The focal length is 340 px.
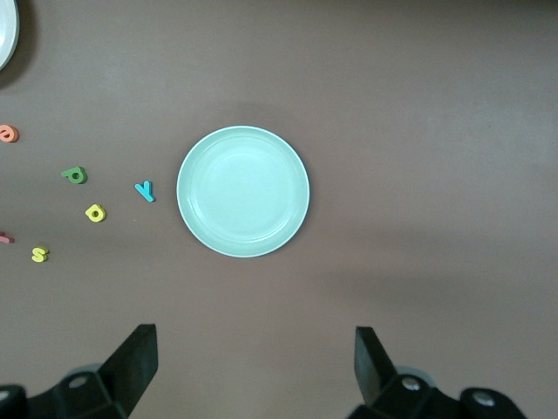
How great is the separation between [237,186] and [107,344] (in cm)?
36.7

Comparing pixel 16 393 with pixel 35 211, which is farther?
pixel 35 211

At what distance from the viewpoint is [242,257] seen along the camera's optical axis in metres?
0.553

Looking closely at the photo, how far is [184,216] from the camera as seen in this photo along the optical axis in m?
0.517

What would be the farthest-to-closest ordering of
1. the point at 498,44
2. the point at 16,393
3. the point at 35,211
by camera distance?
1. the point at 35,211
2. the point at 498,44
3. the point at 16,393

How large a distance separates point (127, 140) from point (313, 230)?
1.057ft

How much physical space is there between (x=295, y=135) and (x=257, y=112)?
6.7 cm

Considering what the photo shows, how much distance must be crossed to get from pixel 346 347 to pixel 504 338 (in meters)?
0.270

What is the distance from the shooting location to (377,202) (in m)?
0.531

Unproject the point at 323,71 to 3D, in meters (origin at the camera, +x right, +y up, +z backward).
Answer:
(0.063, 0.206, -0.496)

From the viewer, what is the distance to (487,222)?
1.754 ft

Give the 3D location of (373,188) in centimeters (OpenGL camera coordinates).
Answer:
(14.4, 3.6, -52.7)

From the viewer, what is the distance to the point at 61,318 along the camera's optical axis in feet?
1.901

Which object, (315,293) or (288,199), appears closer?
(288,199)

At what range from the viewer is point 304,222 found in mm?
539

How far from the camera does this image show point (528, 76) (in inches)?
19.39

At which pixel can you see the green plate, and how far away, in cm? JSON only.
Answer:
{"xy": [242, 191], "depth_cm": 52.4}

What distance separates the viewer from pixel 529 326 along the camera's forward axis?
566 millimetres
